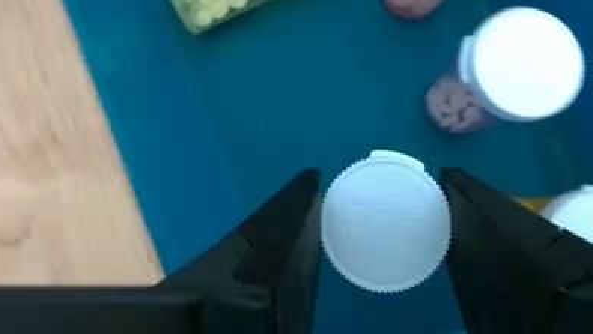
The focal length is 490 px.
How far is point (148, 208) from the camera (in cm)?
10.3
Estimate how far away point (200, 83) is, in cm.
17.2
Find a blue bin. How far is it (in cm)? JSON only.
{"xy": [118, 56], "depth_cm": 11.8}
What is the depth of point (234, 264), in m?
0.064
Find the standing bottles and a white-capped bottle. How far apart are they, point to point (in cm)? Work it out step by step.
Standing bottles: pixel (520, 63), depth ≈ 10.9 cm
White-capped bottle: pixel (384, 217), depth ≈ 9.7 cm
Offset in the image plane ≈ 4.5 cm
Depth offset = 10.9 − 9.7 = 1.2 cm
Distance = √(offset in the image plane² + depth offset²) = √(4.5² + 1.2²) = 4.7 cm
